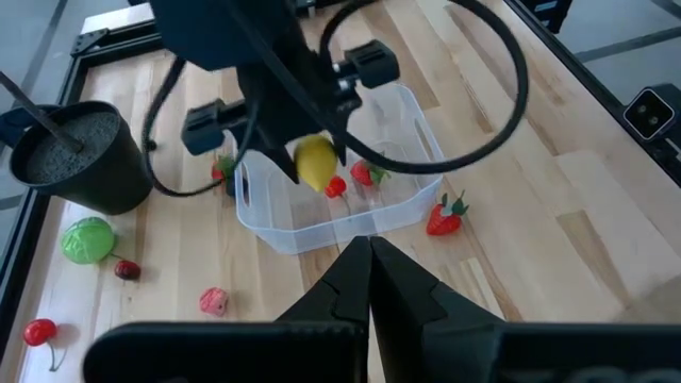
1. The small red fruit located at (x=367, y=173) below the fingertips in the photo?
No.
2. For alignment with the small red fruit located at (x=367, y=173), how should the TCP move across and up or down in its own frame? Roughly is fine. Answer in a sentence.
The gripper should go 2 cm to the right and 6 cm down.
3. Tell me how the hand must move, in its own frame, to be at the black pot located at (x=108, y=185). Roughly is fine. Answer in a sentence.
You'd move 27 cm to the left, 6 cm down and 26 cm forward.
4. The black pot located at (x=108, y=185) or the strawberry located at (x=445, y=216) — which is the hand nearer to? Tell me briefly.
The closer one is the strawberry.
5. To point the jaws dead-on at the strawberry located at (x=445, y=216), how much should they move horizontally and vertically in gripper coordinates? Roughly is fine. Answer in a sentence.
The gripper should go 9 cm to the right and 8 cm down.
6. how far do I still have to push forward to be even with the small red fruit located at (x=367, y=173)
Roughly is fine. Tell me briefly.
28 cm in the pointing direction.
